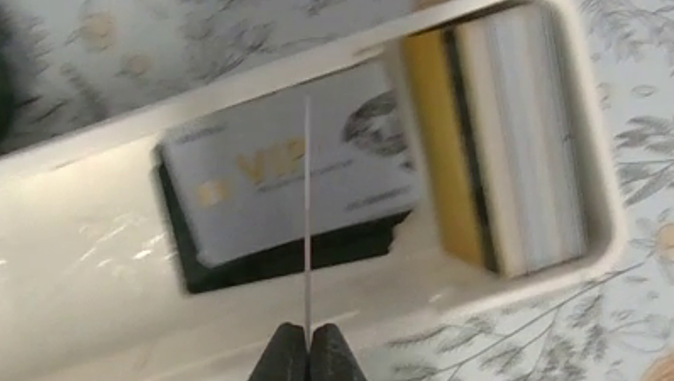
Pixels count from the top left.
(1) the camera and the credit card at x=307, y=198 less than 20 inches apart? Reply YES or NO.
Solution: YES.
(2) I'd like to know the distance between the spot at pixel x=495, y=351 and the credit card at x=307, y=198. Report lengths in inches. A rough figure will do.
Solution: ~4 inches.
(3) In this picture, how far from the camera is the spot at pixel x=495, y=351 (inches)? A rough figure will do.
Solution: ~12 inches.
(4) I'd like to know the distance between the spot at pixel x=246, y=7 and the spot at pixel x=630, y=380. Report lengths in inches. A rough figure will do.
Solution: ~9 inches.
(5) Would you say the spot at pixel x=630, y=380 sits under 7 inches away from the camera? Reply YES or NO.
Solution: NO.
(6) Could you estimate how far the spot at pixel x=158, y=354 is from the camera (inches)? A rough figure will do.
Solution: ~11 inches.
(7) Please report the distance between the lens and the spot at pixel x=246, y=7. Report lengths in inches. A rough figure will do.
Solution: ~11 inches.
